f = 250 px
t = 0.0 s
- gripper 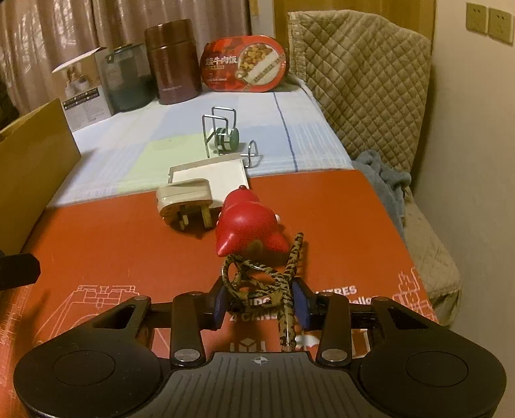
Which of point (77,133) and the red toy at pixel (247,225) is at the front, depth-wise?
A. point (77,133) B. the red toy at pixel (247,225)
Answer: B.
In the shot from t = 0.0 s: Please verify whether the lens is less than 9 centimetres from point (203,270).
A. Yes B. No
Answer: B.
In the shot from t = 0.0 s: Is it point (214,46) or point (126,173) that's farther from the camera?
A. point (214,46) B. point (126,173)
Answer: A.
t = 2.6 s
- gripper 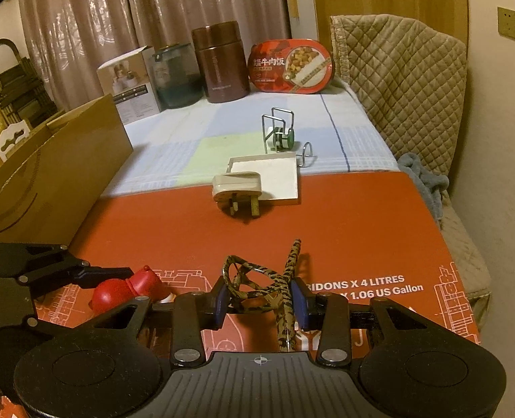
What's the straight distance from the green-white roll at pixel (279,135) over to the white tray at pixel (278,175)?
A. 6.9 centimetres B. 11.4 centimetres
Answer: A.
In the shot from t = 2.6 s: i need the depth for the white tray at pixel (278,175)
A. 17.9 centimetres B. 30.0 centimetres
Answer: B.
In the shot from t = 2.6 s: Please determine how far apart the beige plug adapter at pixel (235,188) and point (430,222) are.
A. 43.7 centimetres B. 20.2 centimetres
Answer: B.
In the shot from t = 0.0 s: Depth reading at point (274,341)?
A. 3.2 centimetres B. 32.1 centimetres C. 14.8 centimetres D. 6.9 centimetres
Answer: C.
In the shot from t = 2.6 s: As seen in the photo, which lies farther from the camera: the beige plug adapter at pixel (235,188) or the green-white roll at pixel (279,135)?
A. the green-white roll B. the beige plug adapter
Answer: A.
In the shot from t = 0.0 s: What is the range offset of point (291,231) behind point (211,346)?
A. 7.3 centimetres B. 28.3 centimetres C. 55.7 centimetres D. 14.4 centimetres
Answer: A.
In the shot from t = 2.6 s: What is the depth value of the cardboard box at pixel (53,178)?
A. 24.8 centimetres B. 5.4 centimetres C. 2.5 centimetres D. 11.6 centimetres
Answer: A.
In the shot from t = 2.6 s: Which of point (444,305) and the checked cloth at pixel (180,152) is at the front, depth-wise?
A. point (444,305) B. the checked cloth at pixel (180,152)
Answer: A.
